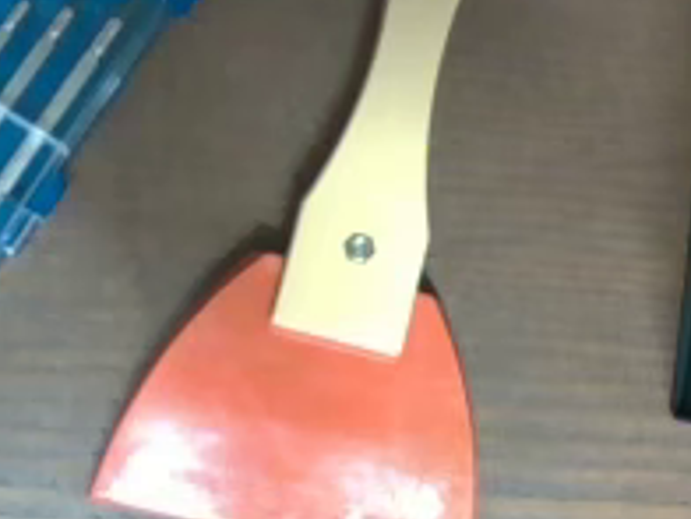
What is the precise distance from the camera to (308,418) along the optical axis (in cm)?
29.1

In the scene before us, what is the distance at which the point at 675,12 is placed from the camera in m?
0.324

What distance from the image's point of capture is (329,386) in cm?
29.2

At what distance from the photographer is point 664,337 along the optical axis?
315 millimetres

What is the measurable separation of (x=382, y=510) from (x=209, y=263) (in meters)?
0.077

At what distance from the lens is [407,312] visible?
0.292 m

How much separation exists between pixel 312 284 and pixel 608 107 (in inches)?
3.96

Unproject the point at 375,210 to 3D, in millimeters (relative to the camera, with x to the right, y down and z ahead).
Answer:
(8, -13, 293)

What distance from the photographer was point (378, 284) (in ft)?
0.956

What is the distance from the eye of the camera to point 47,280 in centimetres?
30.0

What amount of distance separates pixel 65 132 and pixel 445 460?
0.127m

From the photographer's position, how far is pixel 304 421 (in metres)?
0.291

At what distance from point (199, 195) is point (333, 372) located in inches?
2.31

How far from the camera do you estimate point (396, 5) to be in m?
0.299

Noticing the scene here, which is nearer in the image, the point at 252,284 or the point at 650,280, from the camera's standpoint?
the point at 252,284

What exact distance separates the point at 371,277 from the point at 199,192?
0.170ft

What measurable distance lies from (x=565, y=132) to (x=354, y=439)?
0.103 meters

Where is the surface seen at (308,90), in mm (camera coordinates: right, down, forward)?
(-9, -46, 311)

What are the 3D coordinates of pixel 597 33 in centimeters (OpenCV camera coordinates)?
(7.2, -6.5, 32.1)
